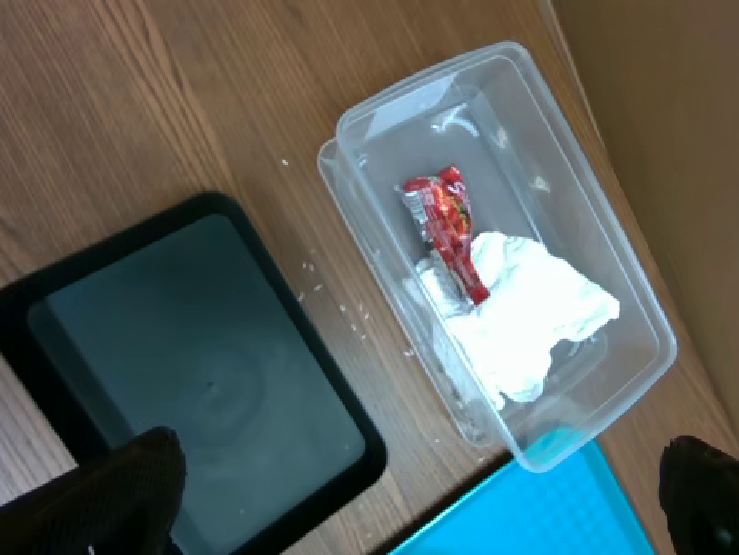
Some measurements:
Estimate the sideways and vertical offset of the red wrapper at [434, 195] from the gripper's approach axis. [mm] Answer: Right by 8mm, down by 62mm.
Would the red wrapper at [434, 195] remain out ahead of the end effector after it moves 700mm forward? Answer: No.
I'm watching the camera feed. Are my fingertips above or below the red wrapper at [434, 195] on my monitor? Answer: Below.
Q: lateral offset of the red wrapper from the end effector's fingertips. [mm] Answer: Right by 8mm.
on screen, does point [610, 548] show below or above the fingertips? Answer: Below.
